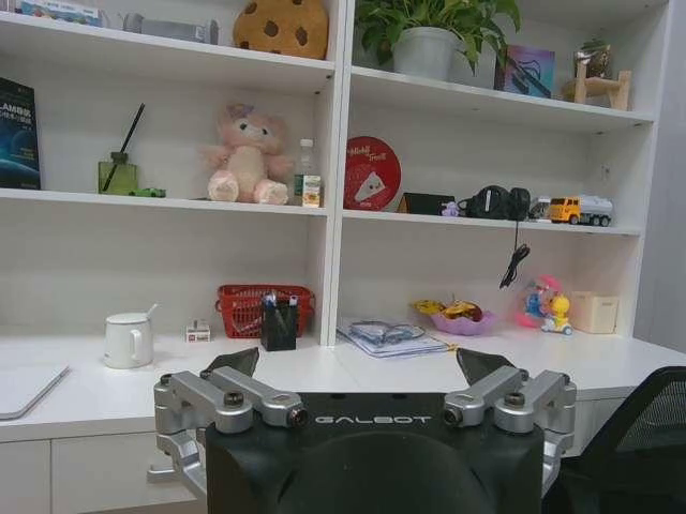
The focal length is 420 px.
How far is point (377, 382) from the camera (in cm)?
83.6
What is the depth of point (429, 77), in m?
1.088
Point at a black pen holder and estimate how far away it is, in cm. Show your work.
Position in the image: (280, 320)
Edge pixels: (261, 324), (295, 326)
Span in the image = sqrt((295 - 261)^2 + (326 - 324)^2) = 34 px
Real span: about 8.2 cm
Distance from the camera = focal length * real span / span in the image = 420 * 8.2 / 34 = 101.3 cm
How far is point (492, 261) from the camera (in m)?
1.435
